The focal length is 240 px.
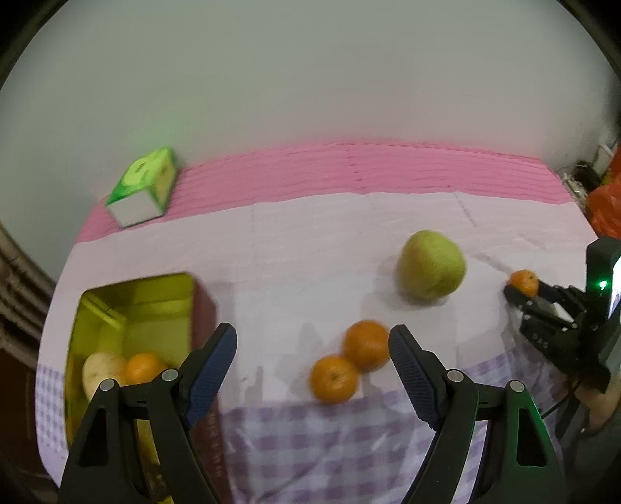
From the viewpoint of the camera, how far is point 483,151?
0.402 m

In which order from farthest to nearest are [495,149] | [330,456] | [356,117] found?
[495,149] > [356,117] > [330,456]

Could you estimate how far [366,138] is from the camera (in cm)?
39.5

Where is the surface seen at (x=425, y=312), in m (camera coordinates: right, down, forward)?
(0.113, 0.050, 0.214)

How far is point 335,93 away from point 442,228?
10.70 inches

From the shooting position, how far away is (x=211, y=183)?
13.82 inches

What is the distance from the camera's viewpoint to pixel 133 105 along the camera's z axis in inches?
10.22

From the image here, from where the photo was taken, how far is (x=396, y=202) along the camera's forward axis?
0.306 metres

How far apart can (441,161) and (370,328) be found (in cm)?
36.5

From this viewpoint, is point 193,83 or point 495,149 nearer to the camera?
point 193,83

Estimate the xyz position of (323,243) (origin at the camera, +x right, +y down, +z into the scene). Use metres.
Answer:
(0.014, -0.021, 0.268)

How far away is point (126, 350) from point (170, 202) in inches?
9.59

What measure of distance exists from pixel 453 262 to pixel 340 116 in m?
0.317

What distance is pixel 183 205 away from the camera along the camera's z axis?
0.328 meters

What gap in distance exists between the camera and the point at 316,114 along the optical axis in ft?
1.155

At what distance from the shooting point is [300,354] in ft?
0.650

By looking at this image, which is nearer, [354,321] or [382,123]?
[354,321]
